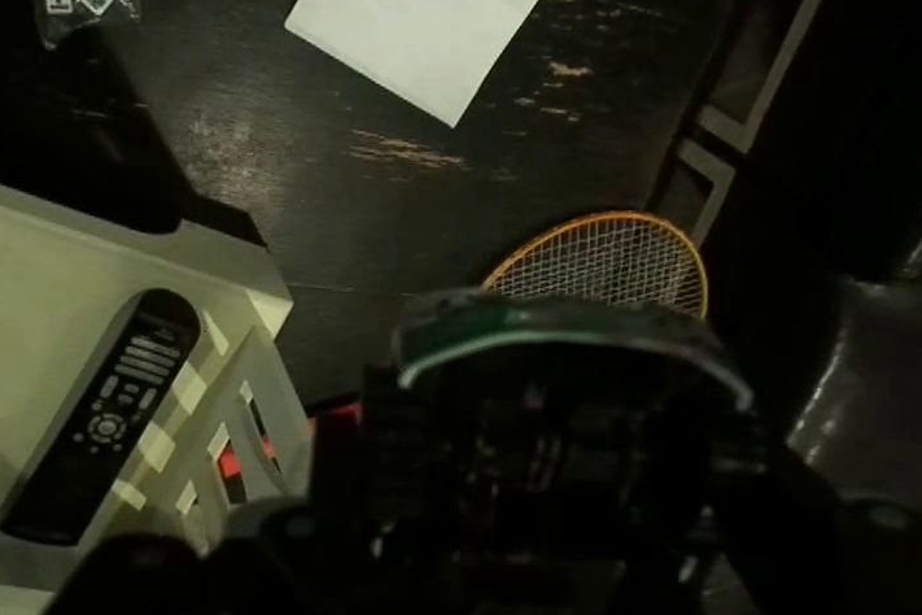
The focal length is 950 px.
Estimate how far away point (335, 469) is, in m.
0.142
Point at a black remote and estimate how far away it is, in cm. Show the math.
Pixel: (60, 496)
Edge pixels: (76, 405), (137, 441)
Span in the image = √((137 - 76)² + (441 - 405)²) = 71 px
True span ≈ 5.4 cm
Depth = focal length × true span / span in the image = 950 × 5.4 / 71 = 72.3 cm
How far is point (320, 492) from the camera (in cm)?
13.5
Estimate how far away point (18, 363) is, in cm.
68.8
